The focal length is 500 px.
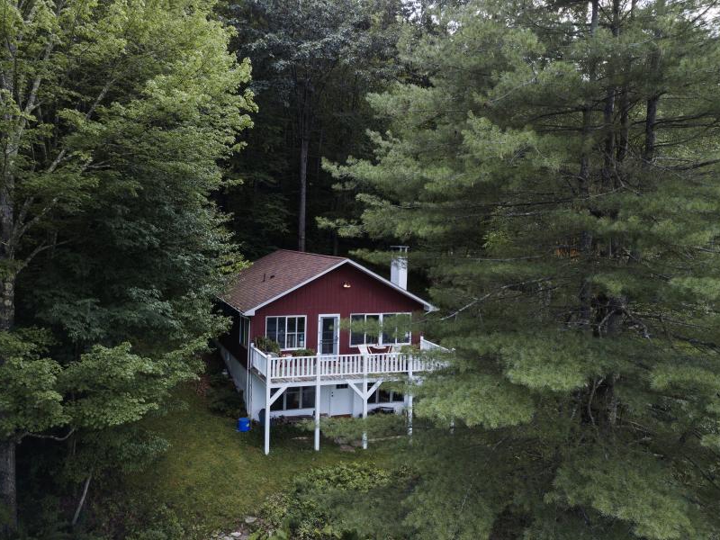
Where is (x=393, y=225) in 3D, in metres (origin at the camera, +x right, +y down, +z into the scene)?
(0.45, -0.61, 6.81)

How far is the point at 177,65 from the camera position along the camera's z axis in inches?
329

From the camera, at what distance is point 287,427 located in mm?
14409

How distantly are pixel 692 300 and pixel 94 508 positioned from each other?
11.4 meters

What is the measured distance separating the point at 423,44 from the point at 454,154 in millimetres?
1568

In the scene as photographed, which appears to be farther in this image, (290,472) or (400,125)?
(290,472)

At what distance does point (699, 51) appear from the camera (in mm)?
5501

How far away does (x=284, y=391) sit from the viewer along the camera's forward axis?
587 inches

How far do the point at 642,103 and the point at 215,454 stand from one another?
1172 cm

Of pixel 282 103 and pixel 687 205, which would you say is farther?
pixel 282 103

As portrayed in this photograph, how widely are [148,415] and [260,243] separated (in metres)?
14.6

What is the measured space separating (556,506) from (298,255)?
46.5 feet

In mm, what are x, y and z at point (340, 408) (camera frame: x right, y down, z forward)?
(-631, 4422, 15949)

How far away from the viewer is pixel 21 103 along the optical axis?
8171 mm

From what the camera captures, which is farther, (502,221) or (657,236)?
(502,221)

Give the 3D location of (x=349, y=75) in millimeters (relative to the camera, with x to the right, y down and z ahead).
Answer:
(-558, -10145, 25950)

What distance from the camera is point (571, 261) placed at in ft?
21.3

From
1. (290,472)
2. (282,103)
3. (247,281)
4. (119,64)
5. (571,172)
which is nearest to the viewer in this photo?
(571,172)

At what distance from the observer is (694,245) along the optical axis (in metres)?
5.17

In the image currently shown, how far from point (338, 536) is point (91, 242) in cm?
771

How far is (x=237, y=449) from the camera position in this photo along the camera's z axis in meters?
13.1

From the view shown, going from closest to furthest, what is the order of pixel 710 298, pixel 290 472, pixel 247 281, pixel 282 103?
1. pixel 710 298
2. pixel 290 472
3. pixel 247 281
4. pixel 282 103

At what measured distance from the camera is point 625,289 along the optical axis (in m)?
5.47
